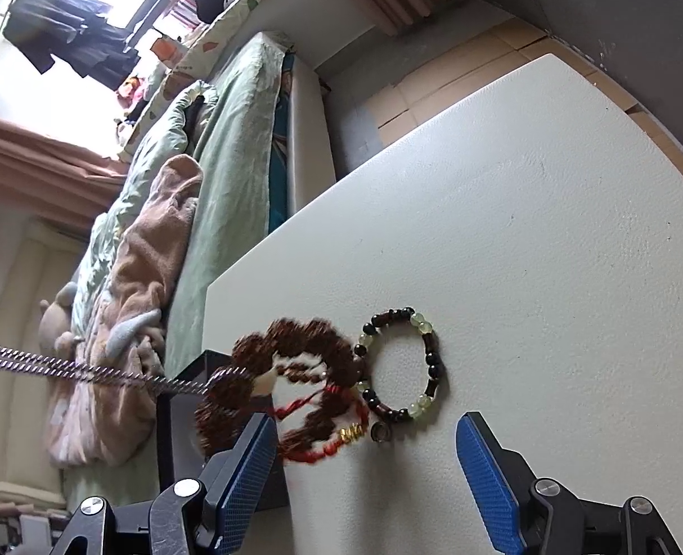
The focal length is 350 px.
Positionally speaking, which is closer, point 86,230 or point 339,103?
point 339,103

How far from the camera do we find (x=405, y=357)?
0.635 ft

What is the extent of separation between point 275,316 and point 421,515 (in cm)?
19.9

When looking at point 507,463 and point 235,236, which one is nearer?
point 507,463

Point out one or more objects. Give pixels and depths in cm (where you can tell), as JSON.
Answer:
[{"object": "bed", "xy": [224, 135], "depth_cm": 69.2}, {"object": "peach blanket", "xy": [134, 304], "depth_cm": 48.6}, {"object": "black box", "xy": [184, 411], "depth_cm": 28.7}, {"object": "counter", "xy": [584, 281], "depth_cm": 13.6}, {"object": "brown seed-bead bracelet", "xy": [297, 388]}, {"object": "silver chain", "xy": [49, 366]}]

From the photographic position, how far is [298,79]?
115.3 cm

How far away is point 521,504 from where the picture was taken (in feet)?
0.20

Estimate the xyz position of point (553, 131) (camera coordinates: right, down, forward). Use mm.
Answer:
(129, -97, 174)

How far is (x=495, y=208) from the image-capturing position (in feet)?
0.61

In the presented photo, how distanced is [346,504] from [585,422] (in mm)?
145

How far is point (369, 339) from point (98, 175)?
2140 mm

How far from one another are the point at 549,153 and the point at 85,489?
1367mm

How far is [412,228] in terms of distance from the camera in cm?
22.7

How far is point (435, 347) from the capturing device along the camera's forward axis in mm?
181

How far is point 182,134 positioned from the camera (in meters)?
0.79

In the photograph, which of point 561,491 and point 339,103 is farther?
point 339,103

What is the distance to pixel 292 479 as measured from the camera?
21.2cm

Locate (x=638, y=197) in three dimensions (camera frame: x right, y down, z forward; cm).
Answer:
(14.9, -4.9, 12.6)
